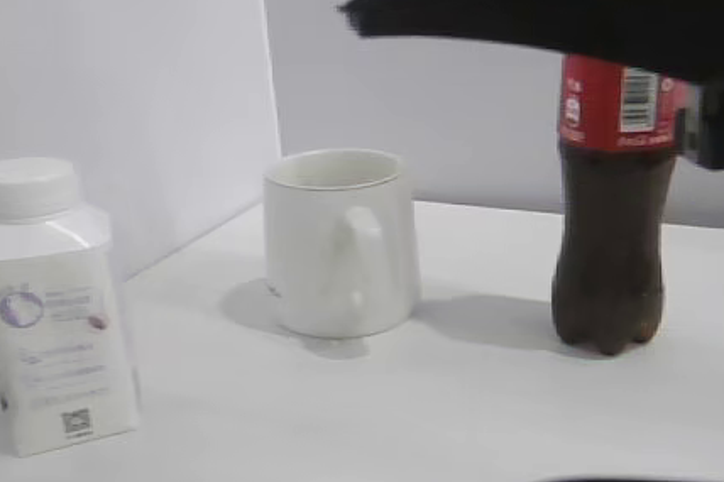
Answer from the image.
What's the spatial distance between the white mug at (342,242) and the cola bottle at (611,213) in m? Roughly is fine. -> Around 0.14 m.
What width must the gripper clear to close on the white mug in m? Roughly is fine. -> Around 0.08 m.
